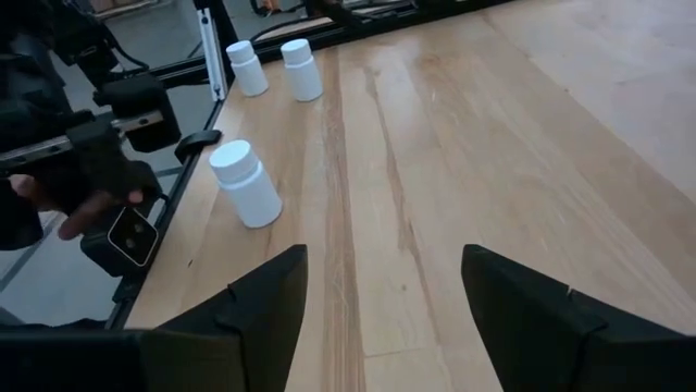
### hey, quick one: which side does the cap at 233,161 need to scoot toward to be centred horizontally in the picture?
Right.

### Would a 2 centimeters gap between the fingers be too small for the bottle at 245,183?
Yes.

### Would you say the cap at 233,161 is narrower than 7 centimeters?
Yes.

